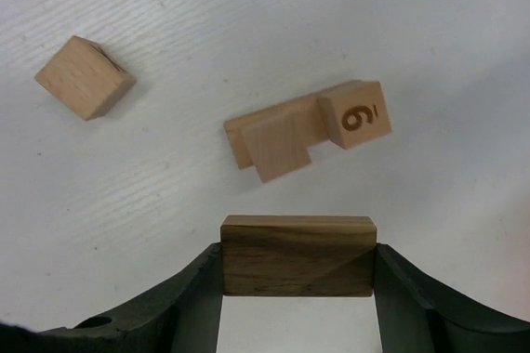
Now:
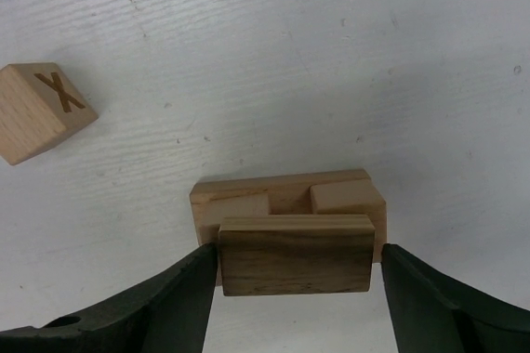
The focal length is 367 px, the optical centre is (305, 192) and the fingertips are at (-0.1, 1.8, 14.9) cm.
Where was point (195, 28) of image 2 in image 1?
out of view
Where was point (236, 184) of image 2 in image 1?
[258, 113]
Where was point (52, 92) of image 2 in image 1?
[104, 57]
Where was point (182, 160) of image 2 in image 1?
[210, 102]
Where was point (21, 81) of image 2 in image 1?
[84, 47]
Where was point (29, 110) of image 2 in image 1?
[94, 70]
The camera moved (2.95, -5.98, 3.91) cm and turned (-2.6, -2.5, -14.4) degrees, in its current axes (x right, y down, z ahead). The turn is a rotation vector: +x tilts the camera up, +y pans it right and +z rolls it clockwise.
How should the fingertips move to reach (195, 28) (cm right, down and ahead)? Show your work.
In image 1: out of view, so can't triangulate
Depth by eye ≈ 16.2 cm
Right of the camera = (x - centre x) · depth / focal length = (195 - 305) · 16.2 / 367 = -4.9 cm
Down from the camera = (y - centre y) · depth / focal length = (28 - 192) · 16.2 / 367 = -7.2 cm
From the fingertips = (right, down, depth) - fingertips = (-4.9, -7.2, 16.2) - (-0.1, 1.8, 14.9) = (-4.8, -9.0, 1.3) cm
Between the fingers? no
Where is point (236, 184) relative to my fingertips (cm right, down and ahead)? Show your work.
In image 1: (258, 113)
Lens distortion: small
With the camera's turn undone = (258, 113) rotated by (2.6, 2.5, 14.4) degrees = (297, 89)
Shift in y = 89 - 184 = -95 px
Pixels from centre = 89 - 192 = -103 px
Depth = (focal length · move down - pixels from centre · move ahead) / shift = (367 · (-5.98) - (-103) · 3.91) / (-95) = (-2194.66 - (-402.73)) / (-95) = -1791.93 / (-95) = 18.9 cm
Right of the camera = (x - centre x) · depth / focal length = (236 - 305) · 18.9 / 367 = -3.6 cm
Down from the camera = (y - centre y) · depth / focal length = (184 - 192) · 18.9 / 367 = -0.4 cm
From the fingertips = (right, down, depth) - fingertips = (-3.6, -0.4, 18.9) - (-0.1, 1.8, 14.9) = (-3.5, -2.2, 4.0) cm
Between the fingers? no
